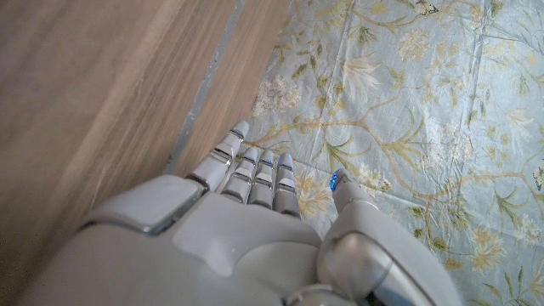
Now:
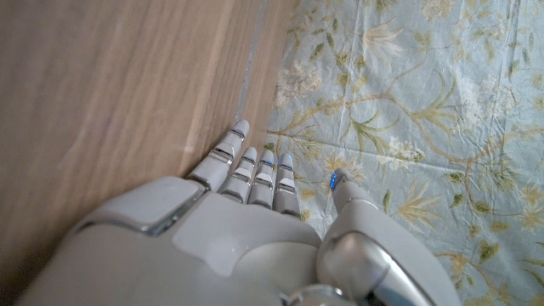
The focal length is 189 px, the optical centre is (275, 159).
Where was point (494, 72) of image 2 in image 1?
[456, 118]
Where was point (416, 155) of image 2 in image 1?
[383, 185]
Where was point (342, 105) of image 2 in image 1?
[318, 126]
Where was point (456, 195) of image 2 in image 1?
[416, 230]
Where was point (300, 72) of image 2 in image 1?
[281, 87]
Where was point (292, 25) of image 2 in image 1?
[280, 42]
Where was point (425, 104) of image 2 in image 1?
[395, 137]
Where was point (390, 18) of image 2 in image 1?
[370, 52]
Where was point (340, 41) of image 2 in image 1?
[322, 65]
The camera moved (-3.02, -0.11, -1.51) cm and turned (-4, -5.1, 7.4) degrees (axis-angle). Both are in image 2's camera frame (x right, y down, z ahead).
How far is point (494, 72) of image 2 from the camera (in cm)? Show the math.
In image 1: (456, 118)
Lens distortion: small, but non-square pixels can throw off triangulation
Depth by eye: about 42.4 cm
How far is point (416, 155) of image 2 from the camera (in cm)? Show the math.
In image 1: (383, 185)
Lens distortion: small
Corrected for the turn = (383, 185) rotated by (4, 5.1, -7.4) degrees = (408, 157)
Shift in x = 408 - 416 = -8 px, too small to triangulate
Depth by eye: about 44.1 cm
